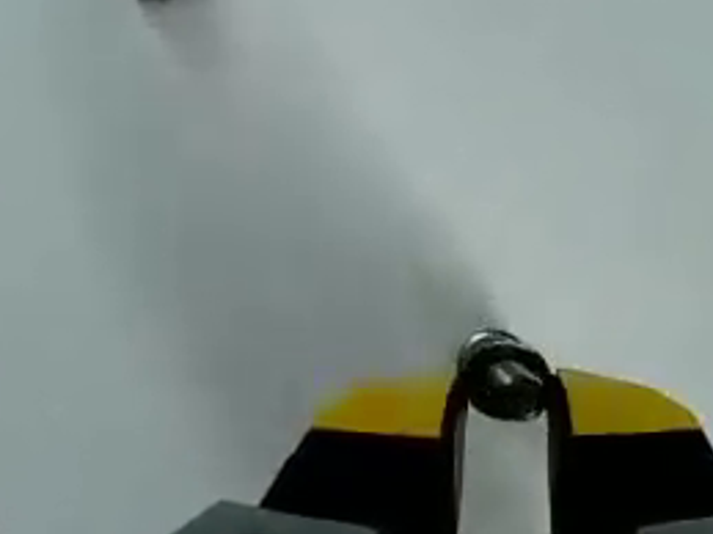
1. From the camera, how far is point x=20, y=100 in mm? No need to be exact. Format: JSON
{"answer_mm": 190}
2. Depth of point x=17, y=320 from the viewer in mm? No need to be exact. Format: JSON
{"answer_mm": 183}
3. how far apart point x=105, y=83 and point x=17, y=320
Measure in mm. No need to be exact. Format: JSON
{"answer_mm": 89}
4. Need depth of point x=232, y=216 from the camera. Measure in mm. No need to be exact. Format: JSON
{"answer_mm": 175}
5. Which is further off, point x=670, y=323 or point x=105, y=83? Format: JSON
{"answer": "point x=105, y=83"}
